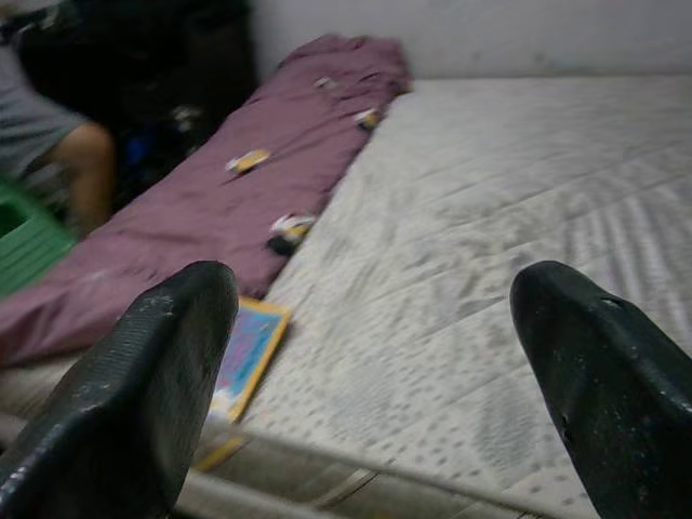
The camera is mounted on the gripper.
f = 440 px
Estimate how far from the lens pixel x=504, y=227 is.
71.1 centimetres.
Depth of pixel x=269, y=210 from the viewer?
80.2 centimetres.
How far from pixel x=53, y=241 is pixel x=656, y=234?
140.5 centimetres.
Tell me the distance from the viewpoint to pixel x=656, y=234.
65.4 centimetres.
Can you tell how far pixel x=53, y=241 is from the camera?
121.8 centimetres.
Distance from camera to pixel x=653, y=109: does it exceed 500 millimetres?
Yes.
